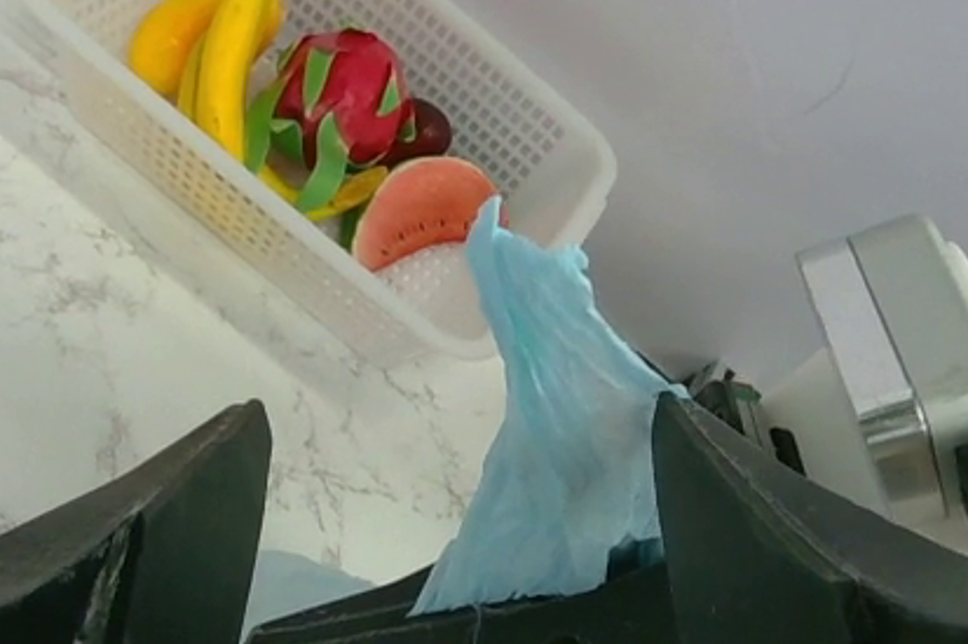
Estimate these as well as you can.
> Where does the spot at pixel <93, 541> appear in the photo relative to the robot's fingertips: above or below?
below
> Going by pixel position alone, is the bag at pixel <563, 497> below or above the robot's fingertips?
below
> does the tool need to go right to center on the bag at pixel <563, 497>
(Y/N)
Y
